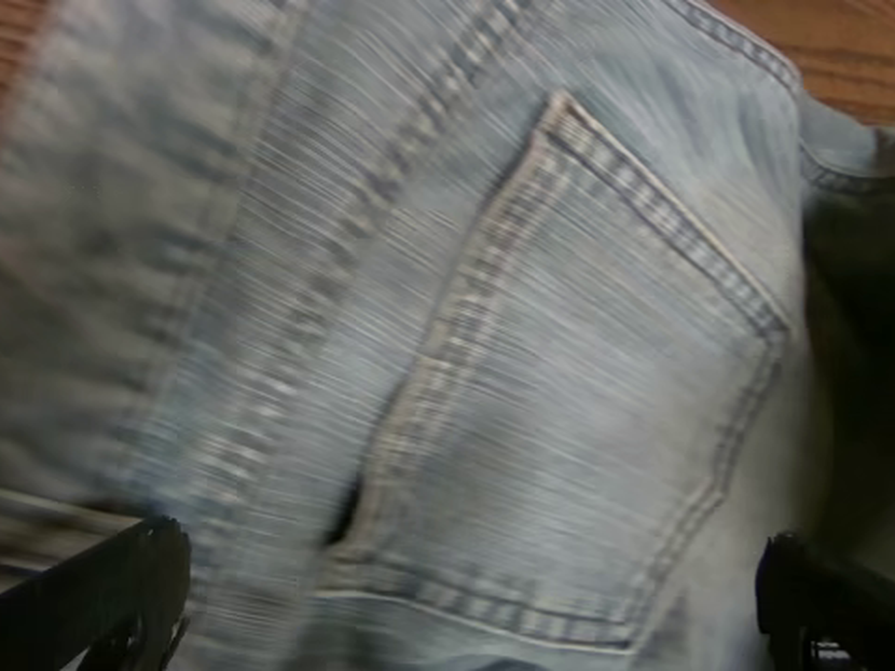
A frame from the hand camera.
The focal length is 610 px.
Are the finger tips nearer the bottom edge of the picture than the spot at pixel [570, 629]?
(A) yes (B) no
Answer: B
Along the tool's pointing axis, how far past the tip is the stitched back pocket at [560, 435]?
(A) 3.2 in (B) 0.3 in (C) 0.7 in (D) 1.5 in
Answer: A
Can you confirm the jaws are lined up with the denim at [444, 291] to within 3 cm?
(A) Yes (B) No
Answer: A
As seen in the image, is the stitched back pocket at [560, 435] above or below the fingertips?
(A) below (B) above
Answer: B
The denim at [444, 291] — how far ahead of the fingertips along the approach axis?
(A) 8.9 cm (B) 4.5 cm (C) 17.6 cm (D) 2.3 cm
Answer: A
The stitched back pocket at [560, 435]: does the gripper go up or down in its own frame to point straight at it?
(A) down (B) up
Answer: A
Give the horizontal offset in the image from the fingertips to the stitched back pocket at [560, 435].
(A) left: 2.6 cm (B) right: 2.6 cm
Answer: B
